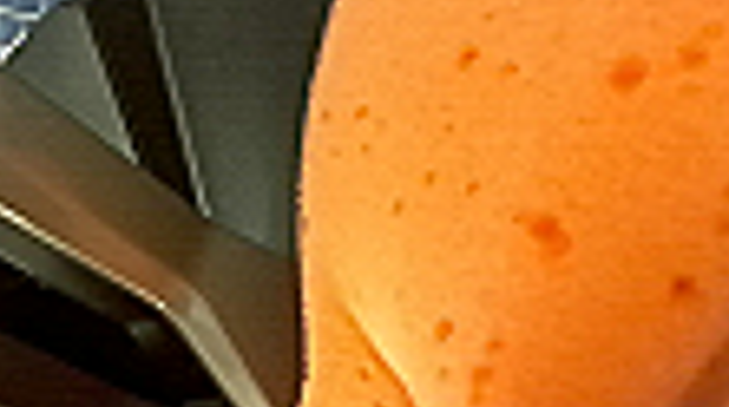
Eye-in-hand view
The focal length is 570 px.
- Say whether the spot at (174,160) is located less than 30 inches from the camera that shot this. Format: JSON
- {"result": true}
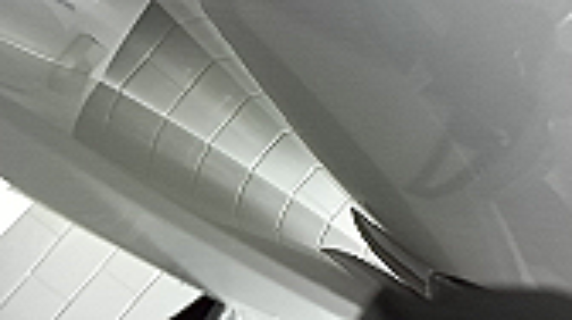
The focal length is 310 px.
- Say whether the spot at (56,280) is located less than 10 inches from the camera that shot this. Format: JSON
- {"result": false}
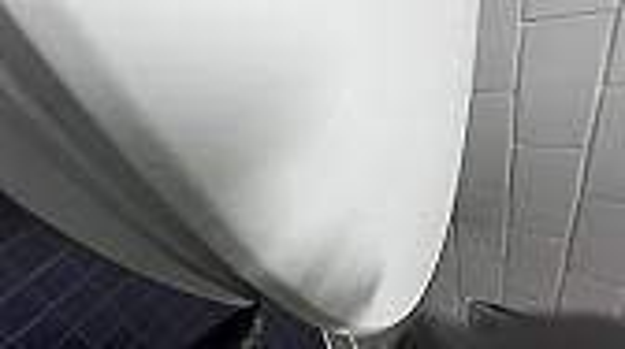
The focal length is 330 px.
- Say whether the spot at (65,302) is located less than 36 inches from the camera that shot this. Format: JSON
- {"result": true}
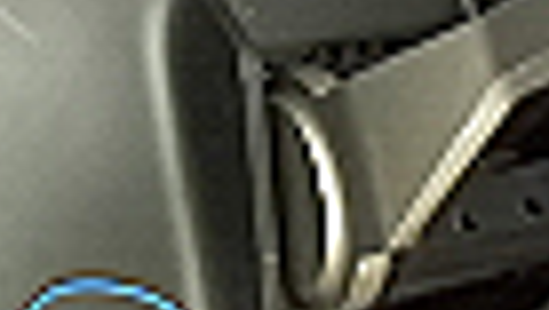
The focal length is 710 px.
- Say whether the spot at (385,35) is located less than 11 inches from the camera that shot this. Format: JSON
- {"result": false}
